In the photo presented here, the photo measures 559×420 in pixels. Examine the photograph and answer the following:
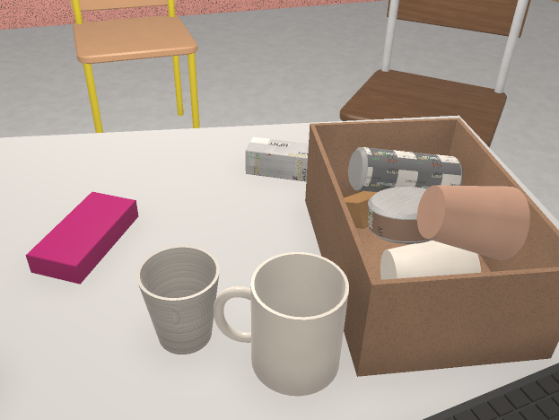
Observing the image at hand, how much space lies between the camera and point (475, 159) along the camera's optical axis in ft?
2.243

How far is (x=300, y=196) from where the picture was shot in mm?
787

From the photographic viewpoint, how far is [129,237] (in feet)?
2.304

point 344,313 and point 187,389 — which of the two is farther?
point 187,389

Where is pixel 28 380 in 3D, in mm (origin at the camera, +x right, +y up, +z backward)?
(-237, -160, -523)

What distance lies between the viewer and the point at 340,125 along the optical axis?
2.326 ft

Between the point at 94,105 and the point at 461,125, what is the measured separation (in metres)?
1.675

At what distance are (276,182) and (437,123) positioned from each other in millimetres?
240

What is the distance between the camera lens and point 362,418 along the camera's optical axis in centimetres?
49.8

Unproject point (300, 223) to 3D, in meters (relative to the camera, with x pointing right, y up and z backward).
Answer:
(0.027, -0.018, -0.734)

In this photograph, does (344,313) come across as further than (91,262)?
No

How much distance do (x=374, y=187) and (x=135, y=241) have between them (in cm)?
30.4

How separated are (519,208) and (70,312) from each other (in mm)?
468

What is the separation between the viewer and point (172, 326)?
0.520 meters

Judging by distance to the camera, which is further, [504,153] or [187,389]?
[504,153]

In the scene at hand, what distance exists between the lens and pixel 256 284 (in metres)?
0.507

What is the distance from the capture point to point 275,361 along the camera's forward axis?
49.5 cm
